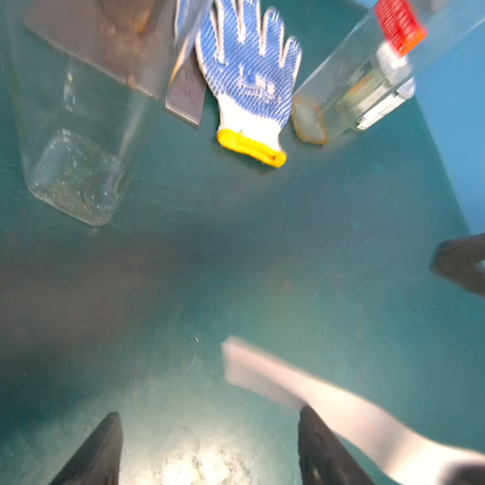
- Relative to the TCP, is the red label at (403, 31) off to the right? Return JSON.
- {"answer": true}
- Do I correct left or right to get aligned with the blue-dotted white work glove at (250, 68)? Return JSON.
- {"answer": "right"}
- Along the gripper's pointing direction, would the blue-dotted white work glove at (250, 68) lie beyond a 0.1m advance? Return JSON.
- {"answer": true}
